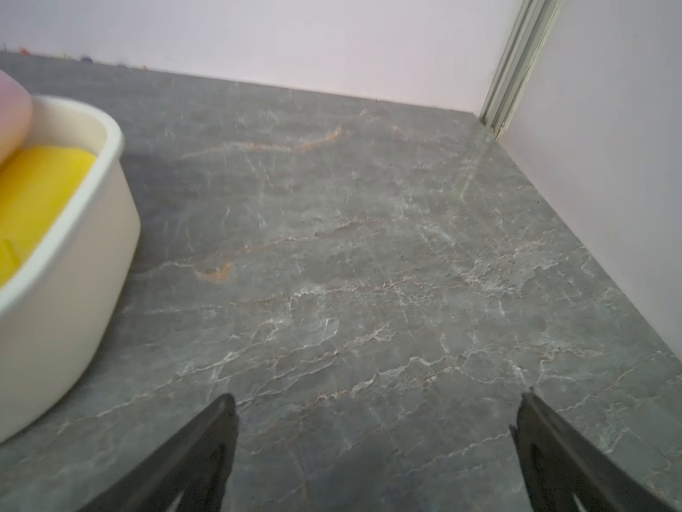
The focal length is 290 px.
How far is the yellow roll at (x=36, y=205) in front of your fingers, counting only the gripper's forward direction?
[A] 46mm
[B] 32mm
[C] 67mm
C
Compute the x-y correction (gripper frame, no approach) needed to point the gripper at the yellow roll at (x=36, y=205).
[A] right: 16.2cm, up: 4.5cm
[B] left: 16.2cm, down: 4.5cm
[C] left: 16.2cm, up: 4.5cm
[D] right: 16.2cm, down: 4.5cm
C
